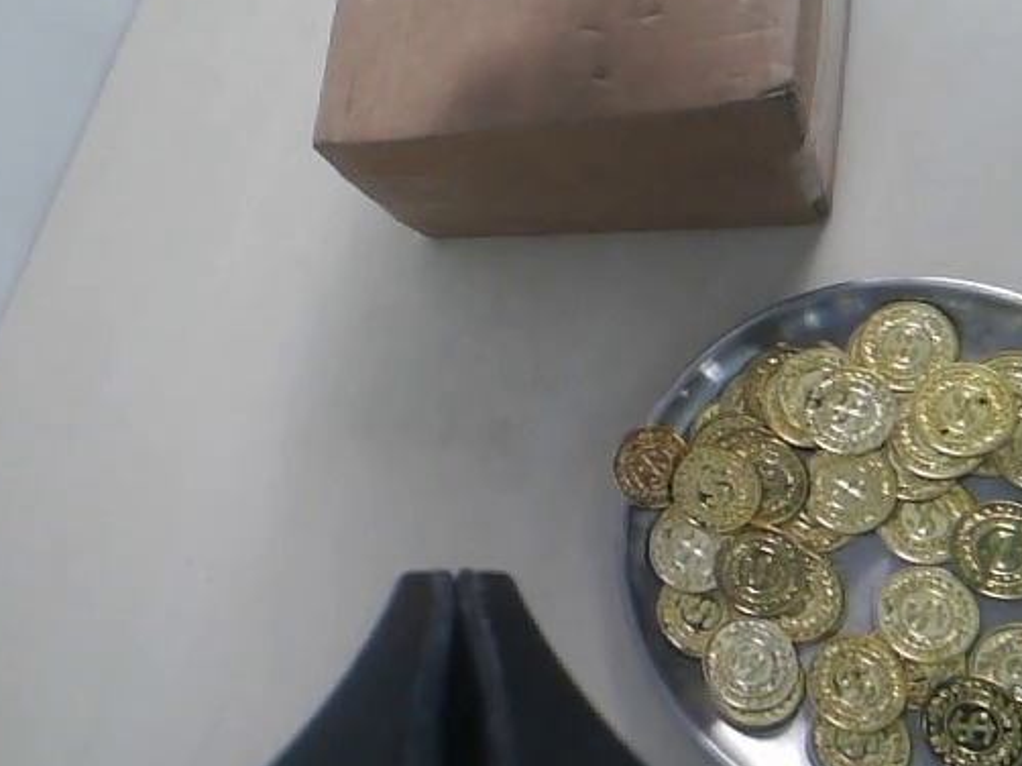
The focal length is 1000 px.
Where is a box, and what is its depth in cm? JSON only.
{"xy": [654, 88], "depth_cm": 34.7}
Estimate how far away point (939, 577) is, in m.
0.363
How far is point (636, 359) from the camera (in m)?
0.440
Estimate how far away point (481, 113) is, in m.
0.381
